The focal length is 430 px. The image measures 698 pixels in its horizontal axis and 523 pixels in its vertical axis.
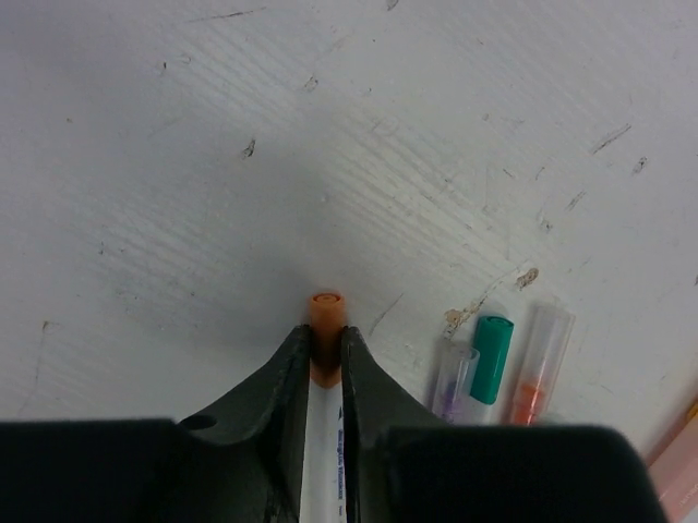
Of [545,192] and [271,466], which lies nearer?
[271,466]

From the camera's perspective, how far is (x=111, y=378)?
147mm

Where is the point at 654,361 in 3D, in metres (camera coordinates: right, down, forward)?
(0.121, 0.039, 0.171)

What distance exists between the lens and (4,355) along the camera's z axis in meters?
0.141

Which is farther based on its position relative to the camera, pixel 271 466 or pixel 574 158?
pixel 574 158

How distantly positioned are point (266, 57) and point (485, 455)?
12.5cm

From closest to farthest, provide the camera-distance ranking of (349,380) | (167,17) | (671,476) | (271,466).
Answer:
(271,466)
(349,380)
(167,17)
(671,476)

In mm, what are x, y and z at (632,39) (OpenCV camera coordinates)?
(88, -72, 135)

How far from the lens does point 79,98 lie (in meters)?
0.122

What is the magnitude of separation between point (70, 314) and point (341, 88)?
0.115m

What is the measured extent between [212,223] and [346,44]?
0.069 metres

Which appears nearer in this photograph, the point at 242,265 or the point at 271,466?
the point at 271,466

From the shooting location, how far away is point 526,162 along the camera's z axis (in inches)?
5.59

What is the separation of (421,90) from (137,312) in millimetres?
117

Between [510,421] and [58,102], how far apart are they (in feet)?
0.619

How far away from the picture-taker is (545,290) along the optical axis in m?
0.156

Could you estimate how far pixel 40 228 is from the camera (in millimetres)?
131

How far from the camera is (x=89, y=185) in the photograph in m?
0.129

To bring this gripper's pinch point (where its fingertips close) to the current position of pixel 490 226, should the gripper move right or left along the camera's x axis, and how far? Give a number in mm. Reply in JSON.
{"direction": "right", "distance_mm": 55}

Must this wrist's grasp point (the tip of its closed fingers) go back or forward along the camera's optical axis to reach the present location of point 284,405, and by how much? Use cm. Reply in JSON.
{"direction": "back", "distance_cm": 6.7}

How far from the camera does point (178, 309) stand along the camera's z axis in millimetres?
143

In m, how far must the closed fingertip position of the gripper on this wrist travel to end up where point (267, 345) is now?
0.023

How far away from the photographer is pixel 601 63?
0.445ft

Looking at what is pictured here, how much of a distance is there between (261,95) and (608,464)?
125mm

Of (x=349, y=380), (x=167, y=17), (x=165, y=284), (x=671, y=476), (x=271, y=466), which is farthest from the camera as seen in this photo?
(x=671, y=476)

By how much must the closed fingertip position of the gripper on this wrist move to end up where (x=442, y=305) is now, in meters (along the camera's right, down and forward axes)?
(0.039, -0.010, 0.005)

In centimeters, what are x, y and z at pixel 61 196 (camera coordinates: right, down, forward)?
(-9.0, -2.1, 12.9)
